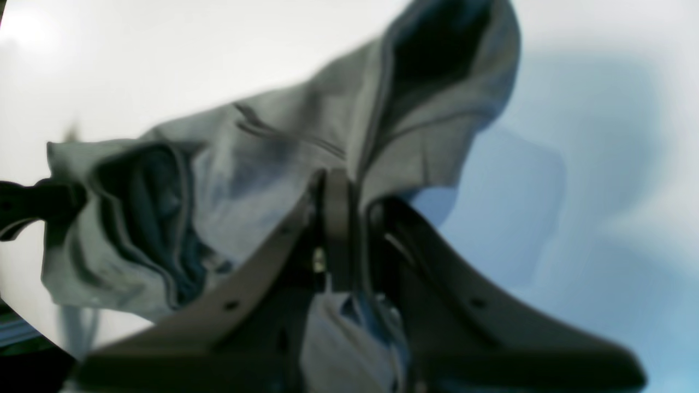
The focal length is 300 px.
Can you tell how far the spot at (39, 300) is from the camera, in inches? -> 15.9 inches
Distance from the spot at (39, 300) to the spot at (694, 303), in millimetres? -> 649 millimetres
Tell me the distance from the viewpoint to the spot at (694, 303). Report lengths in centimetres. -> 13.2 centimetres
